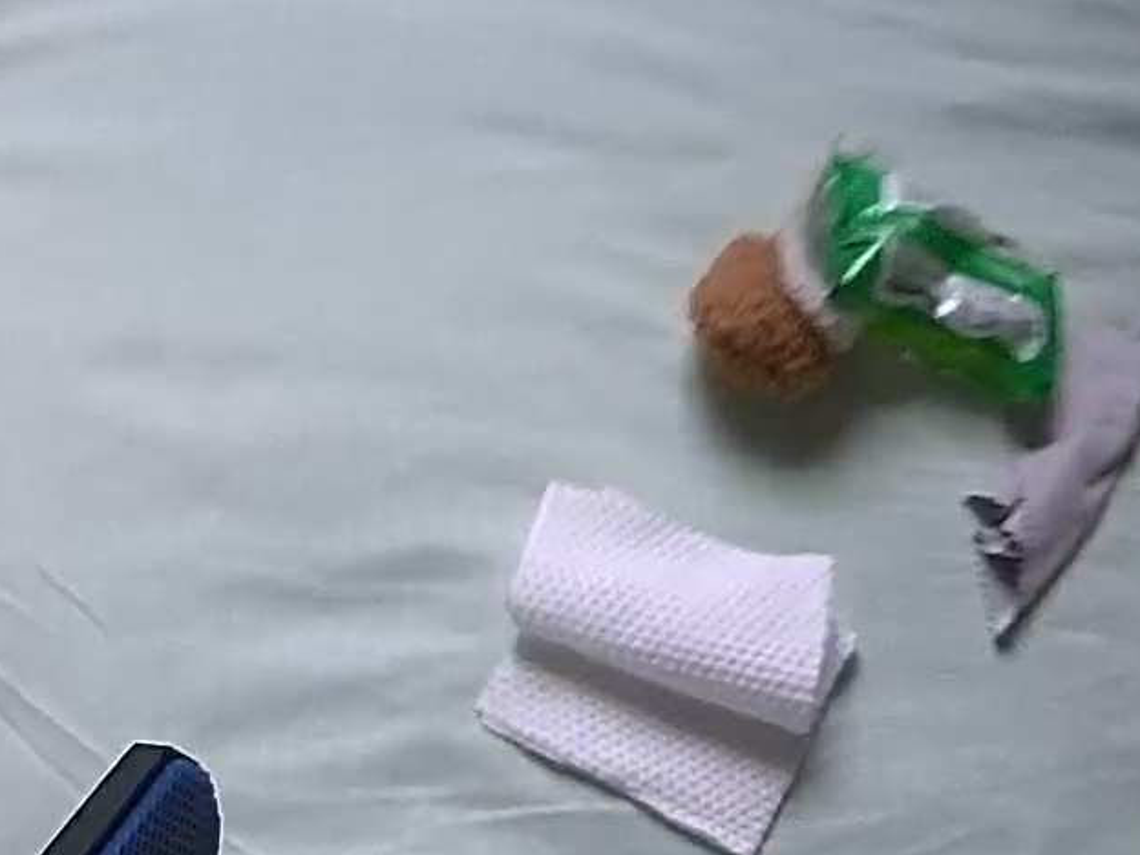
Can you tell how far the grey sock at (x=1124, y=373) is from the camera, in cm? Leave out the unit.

38.3

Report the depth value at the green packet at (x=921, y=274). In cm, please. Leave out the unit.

36.2

